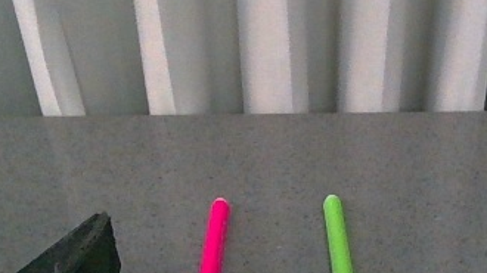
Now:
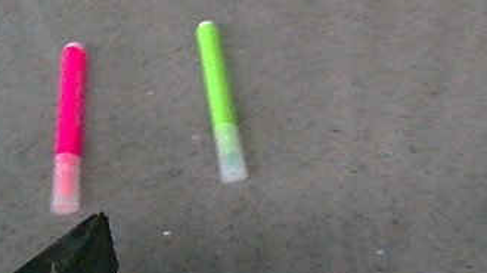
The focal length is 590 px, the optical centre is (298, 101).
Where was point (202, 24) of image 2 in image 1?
[329, 197]
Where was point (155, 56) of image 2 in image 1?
[286, 219]
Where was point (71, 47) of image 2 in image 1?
[219, 201]
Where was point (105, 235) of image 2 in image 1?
on the gripper
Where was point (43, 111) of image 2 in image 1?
[189, 249]
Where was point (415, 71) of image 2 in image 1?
out of view
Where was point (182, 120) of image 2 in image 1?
[306, 272]
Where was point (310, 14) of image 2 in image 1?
[421, 201]
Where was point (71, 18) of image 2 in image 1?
[218, 182]
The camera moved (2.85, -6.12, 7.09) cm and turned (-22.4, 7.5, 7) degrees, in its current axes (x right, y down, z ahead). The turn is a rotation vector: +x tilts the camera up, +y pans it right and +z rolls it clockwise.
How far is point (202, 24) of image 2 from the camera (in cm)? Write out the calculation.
Same point in image 1: (329, 197)
Lens distortion: small
With the camera's turn undone = (329, 197) rotated by (22.4, -7.5, -7) degrees = (248, -36)
Parallax in y = -36 - 24 = -60 px
Pixels from centre = -36 - 101 = -137 px
Depth = (focal length * move down - pixels from centre * move ahead) / parallax = (590 * (-6.12) - (-137) * 7.09) / (-60) = (-3610.8 - (-971.33)) / (-60) = -2639.47 / (-60) = 44.0 cm
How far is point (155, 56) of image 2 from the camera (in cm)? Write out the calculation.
Same point in image 1: (286, 219)
Lens distortion: small
With the camera's turn undone = (286, 219) rotated by (22.4, -7.5, -7) degrees = (208, -9)
Parallax in y = -9 - 56 = -65 px
Pixels from centre = -9 - 101 = -110 px
Depth = (focal length * move down - pixels from centre * move ahead) / parallax = (590 * (-6.12) - (-110) * 7.09) / (-65) = (-3610.8 - (-779.9)) / (-65) = -2830.9 / (-65) = 43.6 cm
